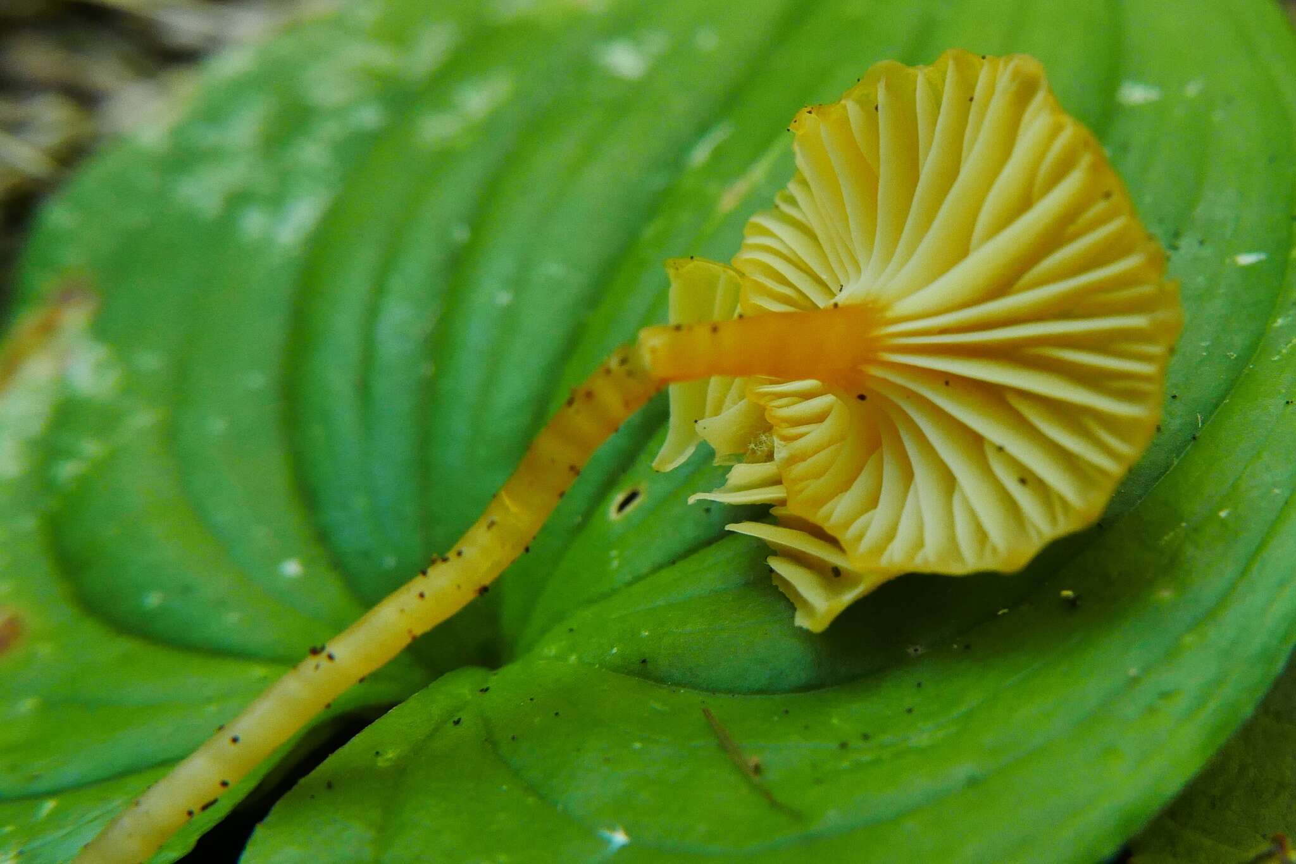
The camera is separated from the mushroom stem located at (764, 346) by 6.2 centimetres.
The real-world distance between the mushroom cap located at (948, 334) and the mushroom stem located at (764, 346) is approximately 0.8 centimetres.
Along the camera's viewing axis, the mushroom cap is 6.0 centimetres out.
Point (964, 408) lies at roughly 5.9 centimetres from the camera.
Point (641, 360) lies at roughly 6.2 centimetres from the camera.
